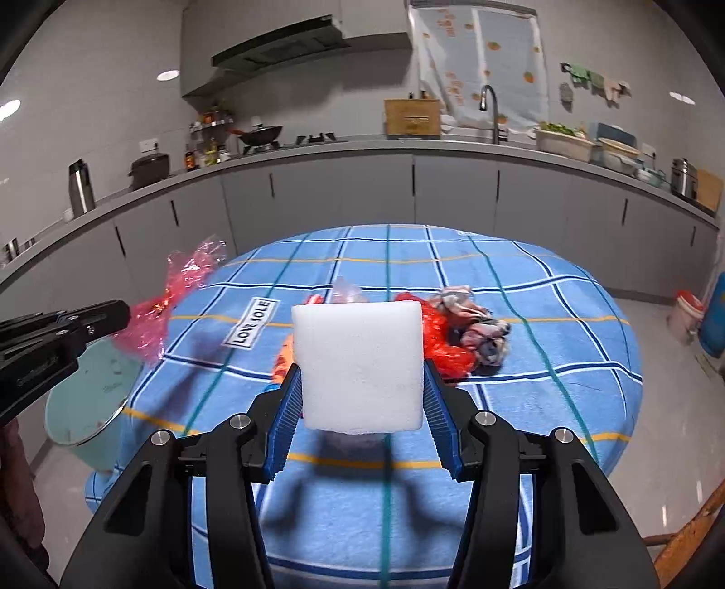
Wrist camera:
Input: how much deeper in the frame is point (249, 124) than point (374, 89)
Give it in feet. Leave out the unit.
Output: 1.1
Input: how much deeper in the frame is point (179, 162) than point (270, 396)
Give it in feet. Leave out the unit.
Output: 5.3
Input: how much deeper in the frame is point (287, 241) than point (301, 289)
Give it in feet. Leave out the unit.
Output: 0.5
